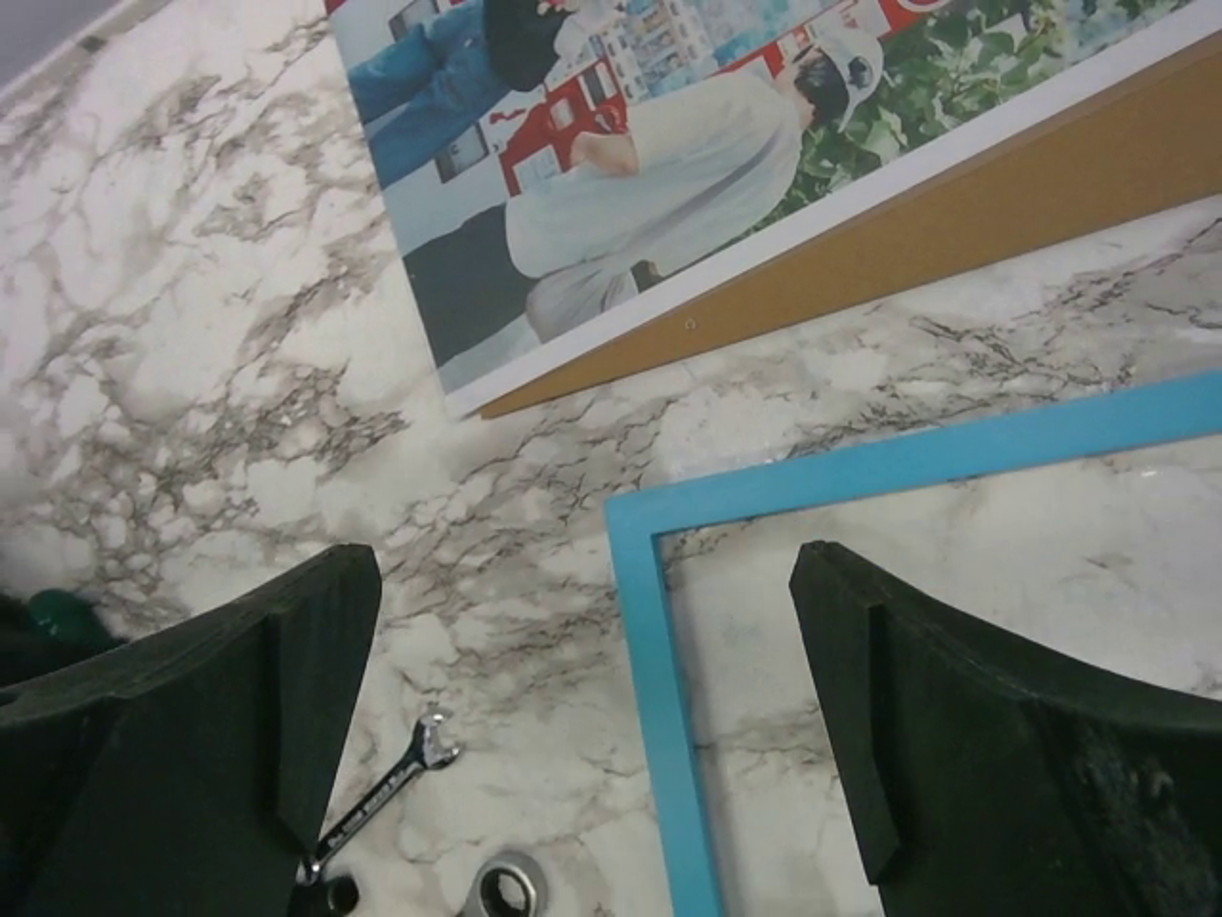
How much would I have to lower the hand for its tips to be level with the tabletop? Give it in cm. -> The tips are 18.8 centimeters up.
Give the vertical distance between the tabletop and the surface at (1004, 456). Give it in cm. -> It's 1.8 centimeters up.
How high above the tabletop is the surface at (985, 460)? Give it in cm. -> Its height is 1.8 centimeters.
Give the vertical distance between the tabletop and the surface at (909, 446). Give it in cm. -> It's 1.8 centimeters up.
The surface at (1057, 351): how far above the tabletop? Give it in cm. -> Its height is 0.0 centimeters.
